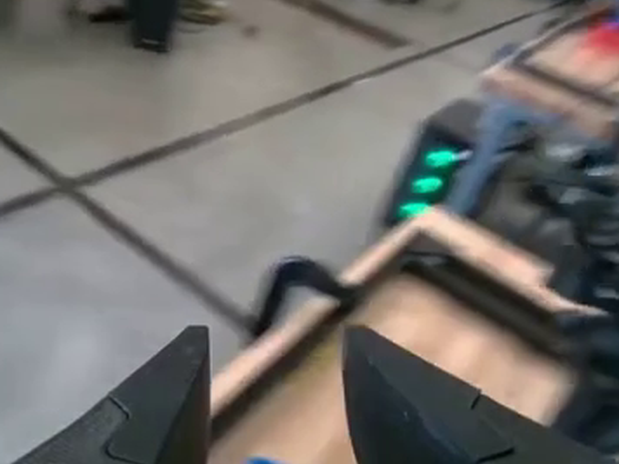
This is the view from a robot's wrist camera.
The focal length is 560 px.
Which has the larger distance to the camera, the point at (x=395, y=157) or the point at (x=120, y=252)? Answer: The point at (x=395, y=157)
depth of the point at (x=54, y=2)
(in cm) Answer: 359 cm
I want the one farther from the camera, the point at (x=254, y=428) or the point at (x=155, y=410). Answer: The point at (x=254, y=428)
